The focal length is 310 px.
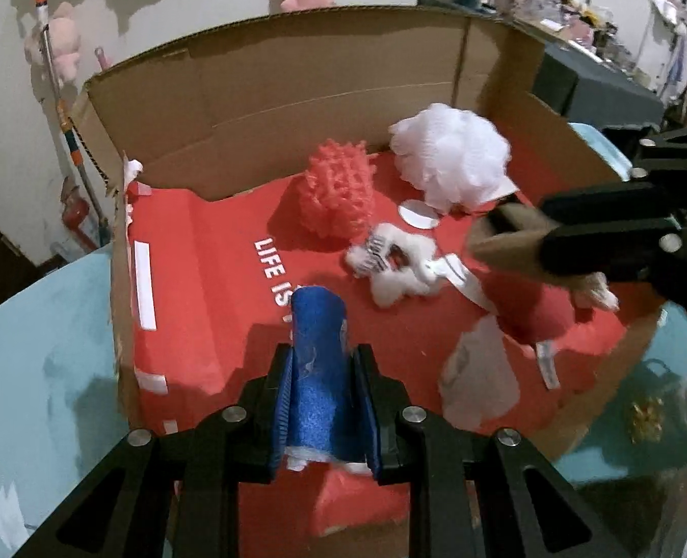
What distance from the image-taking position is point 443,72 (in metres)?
0.216

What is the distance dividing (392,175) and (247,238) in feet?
0.431

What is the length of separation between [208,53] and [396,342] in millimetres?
208

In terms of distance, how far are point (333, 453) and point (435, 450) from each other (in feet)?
0.114

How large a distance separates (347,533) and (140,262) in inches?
7.42

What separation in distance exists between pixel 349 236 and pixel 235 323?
89mm

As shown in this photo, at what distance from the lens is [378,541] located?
0.109 meters

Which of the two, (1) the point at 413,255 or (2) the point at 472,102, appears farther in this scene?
(2) the point at 472,102

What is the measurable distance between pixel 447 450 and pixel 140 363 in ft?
0.436

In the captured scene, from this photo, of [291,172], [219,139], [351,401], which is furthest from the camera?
[291,172]

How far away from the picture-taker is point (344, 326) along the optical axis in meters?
0.126

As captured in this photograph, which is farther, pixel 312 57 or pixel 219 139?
pixel 219 139

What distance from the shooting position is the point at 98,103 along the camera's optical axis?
0.123 m

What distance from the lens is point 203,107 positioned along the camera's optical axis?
6.56 inches

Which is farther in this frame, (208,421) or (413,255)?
(413,255)

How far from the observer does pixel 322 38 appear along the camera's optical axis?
0.160m

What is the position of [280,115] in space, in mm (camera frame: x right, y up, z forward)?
(-44, 116, 199)

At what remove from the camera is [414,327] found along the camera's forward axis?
0.189m

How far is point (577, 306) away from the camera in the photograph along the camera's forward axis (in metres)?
0.200

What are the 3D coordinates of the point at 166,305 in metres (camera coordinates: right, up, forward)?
(-0.099, -0.015, 0.157)

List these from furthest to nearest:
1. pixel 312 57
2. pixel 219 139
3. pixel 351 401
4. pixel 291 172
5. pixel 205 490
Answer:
pixel 291 172 → pixel 219 139 → pixel 312 57 → pixel 351 401 → pixel 205 490

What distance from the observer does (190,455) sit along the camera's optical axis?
59 mm

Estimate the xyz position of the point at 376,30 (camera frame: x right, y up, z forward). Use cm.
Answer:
(2.6, 17.0, 16.7)
